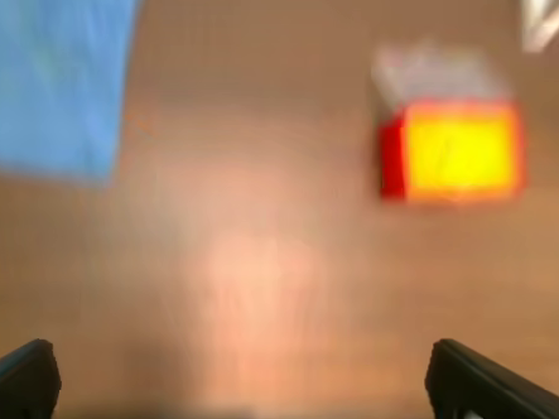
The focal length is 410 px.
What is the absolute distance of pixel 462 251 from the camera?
1.571ft

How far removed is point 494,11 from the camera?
20.64 inches

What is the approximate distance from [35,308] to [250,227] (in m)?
0.217

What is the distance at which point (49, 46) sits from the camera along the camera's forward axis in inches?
14.88

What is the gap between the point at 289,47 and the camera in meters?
0.448

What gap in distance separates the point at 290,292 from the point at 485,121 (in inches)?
10.15

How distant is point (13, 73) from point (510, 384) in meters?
0.446

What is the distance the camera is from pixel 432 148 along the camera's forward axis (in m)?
0.412

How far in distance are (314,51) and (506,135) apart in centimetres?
21.3

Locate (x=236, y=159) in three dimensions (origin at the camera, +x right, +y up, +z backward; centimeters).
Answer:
(-4.5, 5.1, -42.0)

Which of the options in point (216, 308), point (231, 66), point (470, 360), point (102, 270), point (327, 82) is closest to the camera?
point (470, 360)

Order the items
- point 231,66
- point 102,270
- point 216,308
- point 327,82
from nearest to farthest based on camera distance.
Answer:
point 102,270 → point 216,308 → point 231,66 → point 327,82

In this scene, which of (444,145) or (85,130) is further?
(444,145)

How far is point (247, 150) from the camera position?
42.4 cm

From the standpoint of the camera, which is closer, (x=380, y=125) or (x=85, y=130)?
(x=85, y=130)

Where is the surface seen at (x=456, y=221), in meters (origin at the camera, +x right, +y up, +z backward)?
(0.195, -0.014, -0.480)

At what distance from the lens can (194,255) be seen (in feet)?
1.306

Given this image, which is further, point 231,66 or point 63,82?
point 231,66

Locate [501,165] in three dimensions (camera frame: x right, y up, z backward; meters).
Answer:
(0.218, 0.043, -0.431)

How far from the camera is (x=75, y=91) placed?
1.250 ft

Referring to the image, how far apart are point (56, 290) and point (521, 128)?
544 mm

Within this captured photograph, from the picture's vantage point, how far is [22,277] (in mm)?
352

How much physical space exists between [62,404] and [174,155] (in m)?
0.251
